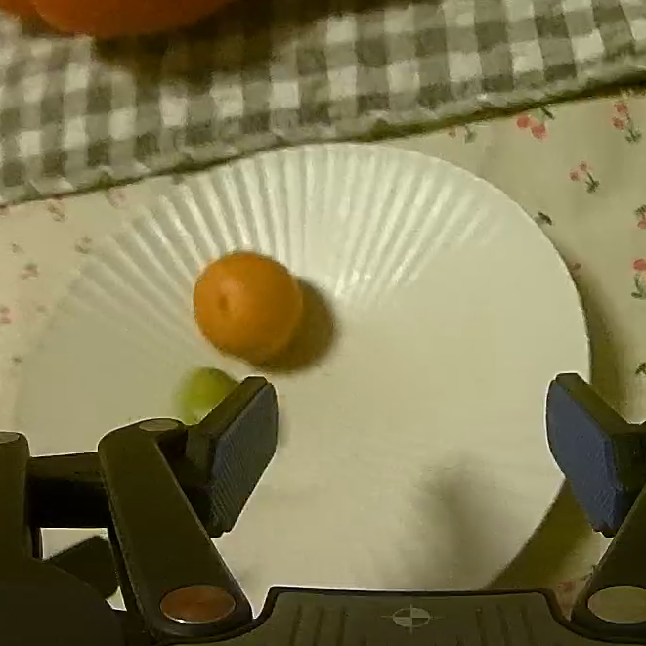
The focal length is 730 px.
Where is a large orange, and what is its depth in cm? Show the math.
Location: (246, 297)
Edges: (197, 280), (297, 330)
Size in the image = sqrt((297 - 197)^2 + (330 - 280)^2) = 112 px
Physical size: about 4.3 cm
Distance = focal length * physical size / size in the image = 730 * 4.3 / 112 = 28.0 cm
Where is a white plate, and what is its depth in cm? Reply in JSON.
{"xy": [409, 473], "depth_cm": 23.4}
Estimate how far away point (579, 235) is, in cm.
30.4
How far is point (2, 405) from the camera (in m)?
0.29
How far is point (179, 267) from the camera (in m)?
0.30
